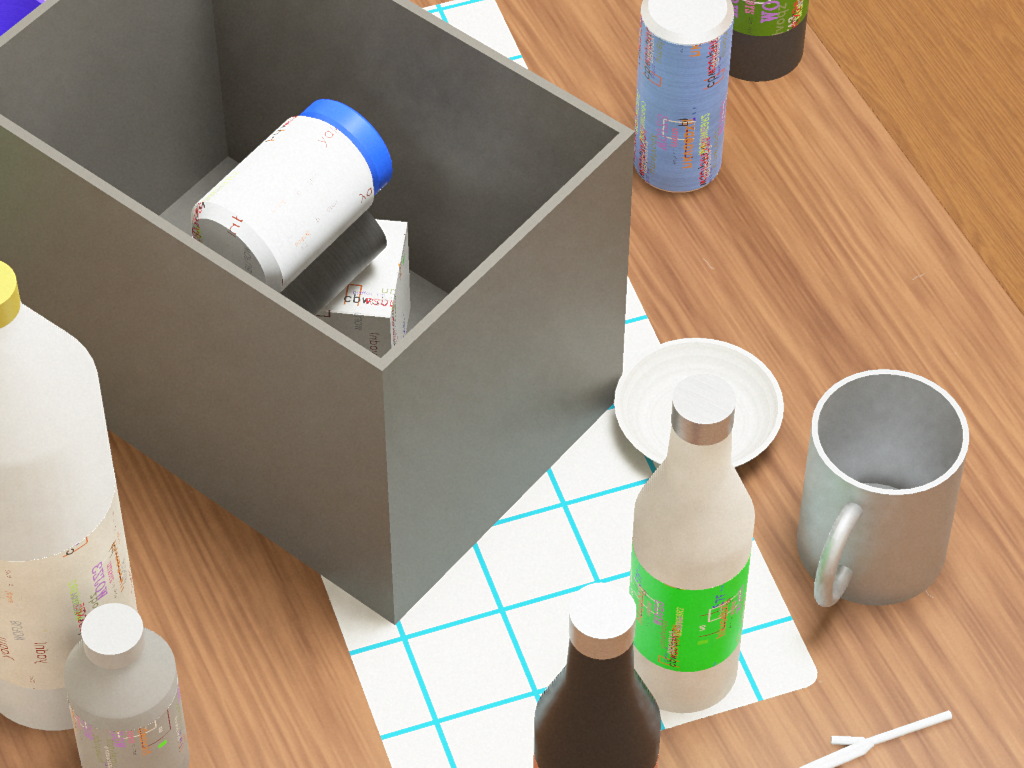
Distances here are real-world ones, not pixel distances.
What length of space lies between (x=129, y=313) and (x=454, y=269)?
0.743 feet

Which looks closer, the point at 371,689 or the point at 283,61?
the point at 371,689

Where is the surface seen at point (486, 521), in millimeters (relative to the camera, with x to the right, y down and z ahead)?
(-14, 75, 1666)

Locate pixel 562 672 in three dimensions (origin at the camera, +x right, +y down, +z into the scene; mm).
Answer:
(23, 134, 1415)

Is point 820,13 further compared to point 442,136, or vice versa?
point 820,13

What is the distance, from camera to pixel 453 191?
1.70 m

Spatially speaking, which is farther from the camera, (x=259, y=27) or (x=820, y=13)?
(x=820, y=13)

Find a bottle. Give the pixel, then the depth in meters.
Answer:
(692, 555), 1.492 meters

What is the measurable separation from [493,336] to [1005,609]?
12.83 inches

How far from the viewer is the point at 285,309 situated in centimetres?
148.7

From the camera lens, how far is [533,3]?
1.93 metres

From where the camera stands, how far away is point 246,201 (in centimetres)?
154.4

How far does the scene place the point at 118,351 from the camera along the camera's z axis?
164.2cm

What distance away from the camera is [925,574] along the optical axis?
64.46 inches

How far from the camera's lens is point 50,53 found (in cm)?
163.5

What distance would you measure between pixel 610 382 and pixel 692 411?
27.6 centimetres

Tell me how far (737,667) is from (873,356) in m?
0.24

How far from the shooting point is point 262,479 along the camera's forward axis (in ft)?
5.34
